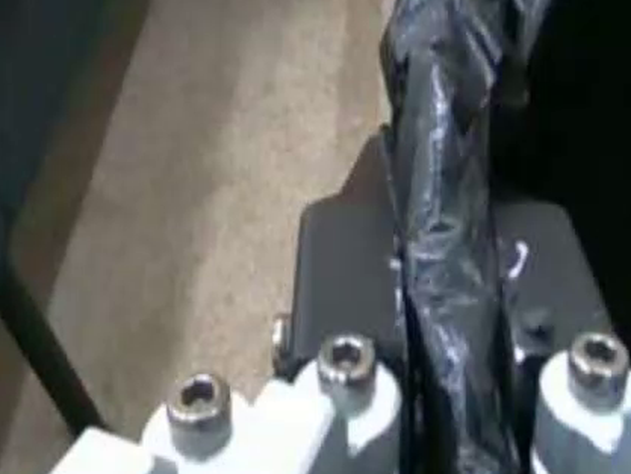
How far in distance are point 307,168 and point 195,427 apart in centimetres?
68.8

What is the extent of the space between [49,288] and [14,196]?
0.271 m

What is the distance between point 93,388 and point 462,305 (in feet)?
2.072

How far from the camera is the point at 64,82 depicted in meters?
0.592

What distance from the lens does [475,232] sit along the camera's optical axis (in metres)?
0.106

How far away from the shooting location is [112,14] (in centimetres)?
107.2

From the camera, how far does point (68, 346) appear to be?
0.722 m

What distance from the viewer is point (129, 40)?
102.0 centimetres

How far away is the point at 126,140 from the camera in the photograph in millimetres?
887

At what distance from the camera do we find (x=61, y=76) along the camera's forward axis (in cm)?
58.9

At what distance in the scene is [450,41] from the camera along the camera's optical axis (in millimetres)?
119

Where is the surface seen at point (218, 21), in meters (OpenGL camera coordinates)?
(-0.128, 0.217, -0.986)

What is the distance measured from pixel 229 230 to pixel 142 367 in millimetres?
136

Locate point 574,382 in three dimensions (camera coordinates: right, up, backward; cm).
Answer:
(3.2, -1.3, -8.9)

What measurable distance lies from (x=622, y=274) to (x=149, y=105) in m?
0.775

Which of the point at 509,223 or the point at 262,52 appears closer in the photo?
the point at 509,223

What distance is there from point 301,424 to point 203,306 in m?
0.628

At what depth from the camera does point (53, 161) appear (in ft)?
2.960

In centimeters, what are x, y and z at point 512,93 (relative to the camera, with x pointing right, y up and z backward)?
(3.5, 1.9, -12.8)
